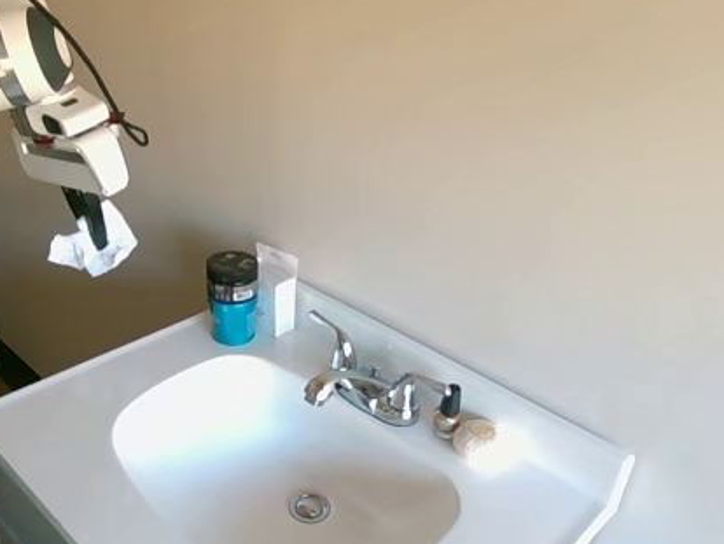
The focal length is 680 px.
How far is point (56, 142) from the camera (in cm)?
82.0
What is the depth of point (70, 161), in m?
0.846
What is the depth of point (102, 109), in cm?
81.1
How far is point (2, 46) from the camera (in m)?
0.684
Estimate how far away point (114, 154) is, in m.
0.826
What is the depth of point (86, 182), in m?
0.849
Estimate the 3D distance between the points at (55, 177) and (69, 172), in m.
0.044
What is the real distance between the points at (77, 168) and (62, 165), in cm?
3.6
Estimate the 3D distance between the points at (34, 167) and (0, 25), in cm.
25.3
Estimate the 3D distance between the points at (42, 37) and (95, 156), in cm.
14.5
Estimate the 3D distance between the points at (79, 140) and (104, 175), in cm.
4.7
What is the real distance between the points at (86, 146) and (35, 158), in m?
0.141
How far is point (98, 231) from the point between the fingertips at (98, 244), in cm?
2.4
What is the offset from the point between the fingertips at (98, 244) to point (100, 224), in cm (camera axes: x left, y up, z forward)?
-0.9, 2.3, -2.2
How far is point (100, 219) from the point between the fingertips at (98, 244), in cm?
4.1
